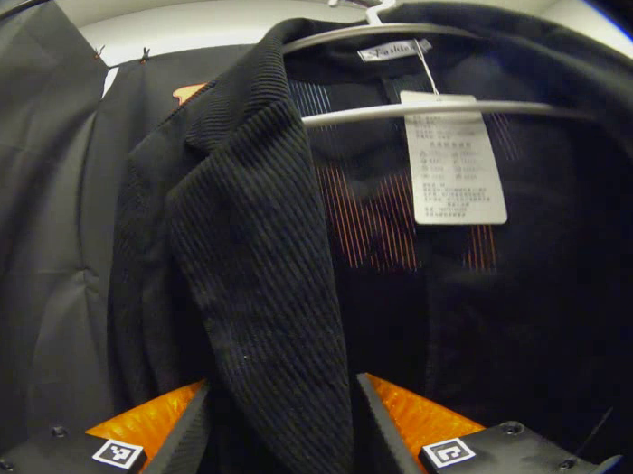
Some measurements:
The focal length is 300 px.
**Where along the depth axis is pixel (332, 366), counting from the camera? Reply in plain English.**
Depth: 10.6 centimeters.

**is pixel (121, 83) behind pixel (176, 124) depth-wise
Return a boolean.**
true

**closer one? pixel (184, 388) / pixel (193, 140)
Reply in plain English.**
Looks like pixel (184, 388).

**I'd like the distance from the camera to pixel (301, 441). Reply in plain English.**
9.1 centimeters.

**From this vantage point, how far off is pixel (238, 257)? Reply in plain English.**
About 12.3 centimeters from the camera.

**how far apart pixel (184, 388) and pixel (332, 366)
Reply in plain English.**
The distance is about 7.5 centimeters.

